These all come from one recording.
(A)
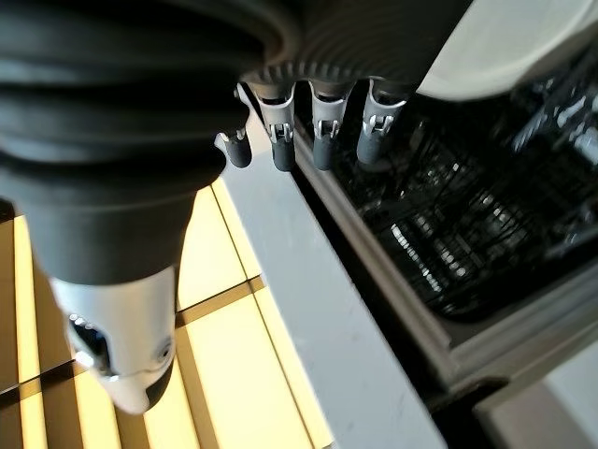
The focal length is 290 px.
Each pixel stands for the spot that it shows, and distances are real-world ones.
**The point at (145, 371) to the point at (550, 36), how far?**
roughly 0.302 m

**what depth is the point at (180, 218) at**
roughly 0.061 m

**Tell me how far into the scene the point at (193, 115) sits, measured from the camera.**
roughly 0.050 m

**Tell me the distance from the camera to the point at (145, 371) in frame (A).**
roughly 0.076 m

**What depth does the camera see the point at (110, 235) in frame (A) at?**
roughly 0.053 m

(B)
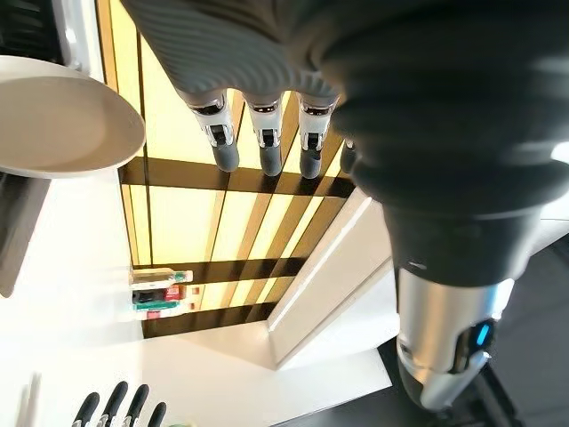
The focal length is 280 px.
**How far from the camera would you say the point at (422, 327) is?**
roughly 0.079 m

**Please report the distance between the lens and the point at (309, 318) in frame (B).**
roughly 1.218 m

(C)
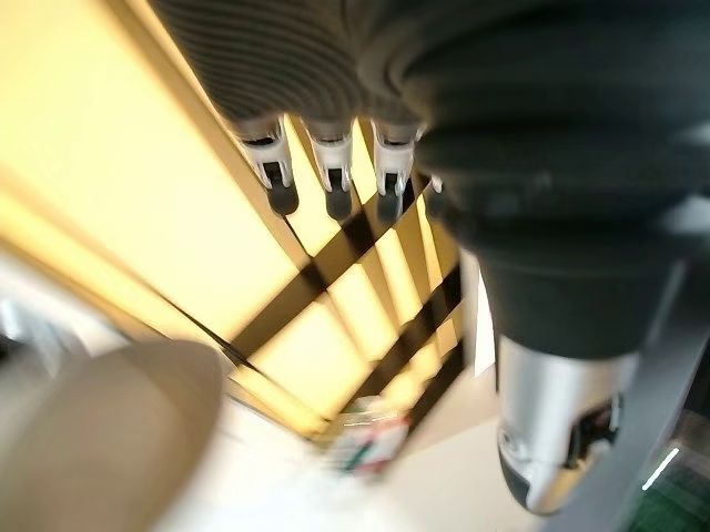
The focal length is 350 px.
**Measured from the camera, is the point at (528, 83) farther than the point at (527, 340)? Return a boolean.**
false

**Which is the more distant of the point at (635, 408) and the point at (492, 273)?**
the point at (635, 408)

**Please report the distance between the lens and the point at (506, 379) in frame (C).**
roughly 0.077 m

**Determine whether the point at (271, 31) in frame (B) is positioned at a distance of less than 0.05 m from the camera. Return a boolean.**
false

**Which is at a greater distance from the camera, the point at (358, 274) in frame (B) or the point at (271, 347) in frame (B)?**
the point at (271, 347) in frame (B)

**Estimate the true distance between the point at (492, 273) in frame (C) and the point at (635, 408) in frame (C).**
roughly 0.238 m

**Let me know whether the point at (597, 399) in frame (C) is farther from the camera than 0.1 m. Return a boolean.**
false

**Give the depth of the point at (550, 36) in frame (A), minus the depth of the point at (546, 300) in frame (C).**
0.136 m

